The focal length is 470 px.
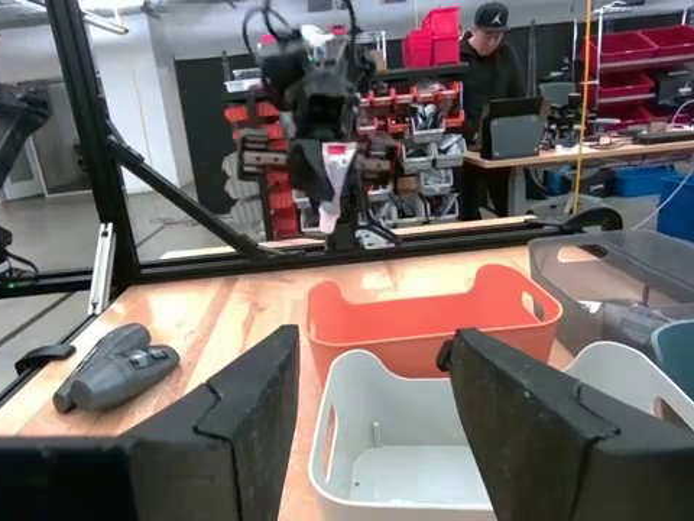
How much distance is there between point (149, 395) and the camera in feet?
1.620

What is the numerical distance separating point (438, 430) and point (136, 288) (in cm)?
67.3

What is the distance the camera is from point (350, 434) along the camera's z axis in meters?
0.353

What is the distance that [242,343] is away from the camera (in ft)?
1.952

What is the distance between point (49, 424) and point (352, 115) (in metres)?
0.468

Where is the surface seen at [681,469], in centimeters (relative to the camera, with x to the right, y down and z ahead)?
(3.2, 2.0, 4.5)

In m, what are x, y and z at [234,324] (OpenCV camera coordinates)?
(-0.162, 0.093, 0.649)

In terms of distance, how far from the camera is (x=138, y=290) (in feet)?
2.759

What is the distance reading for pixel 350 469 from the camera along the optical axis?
13.89 inches

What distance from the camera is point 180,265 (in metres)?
0.897

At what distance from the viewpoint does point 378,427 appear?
1.245 ft

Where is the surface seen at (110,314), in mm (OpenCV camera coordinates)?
(-398, 91, 744)

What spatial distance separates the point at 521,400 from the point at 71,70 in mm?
876

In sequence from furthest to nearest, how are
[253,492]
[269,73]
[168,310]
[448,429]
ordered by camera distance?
1. [168,310]
2. [269,73]
3. [448,429]
4. [253,492]

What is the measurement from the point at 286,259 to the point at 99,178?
0.365 m

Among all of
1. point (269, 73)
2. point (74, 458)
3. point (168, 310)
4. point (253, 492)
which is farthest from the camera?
point (168, 310)

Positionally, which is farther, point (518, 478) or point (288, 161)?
point (288, 161)

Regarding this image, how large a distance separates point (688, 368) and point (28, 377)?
2.282ft

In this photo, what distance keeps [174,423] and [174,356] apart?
51.5 cm

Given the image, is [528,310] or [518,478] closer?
[518,478]

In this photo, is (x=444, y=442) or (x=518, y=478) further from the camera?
(x=444, y=442)

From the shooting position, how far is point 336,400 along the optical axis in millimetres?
323

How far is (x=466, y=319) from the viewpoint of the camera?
55.8 centimetres
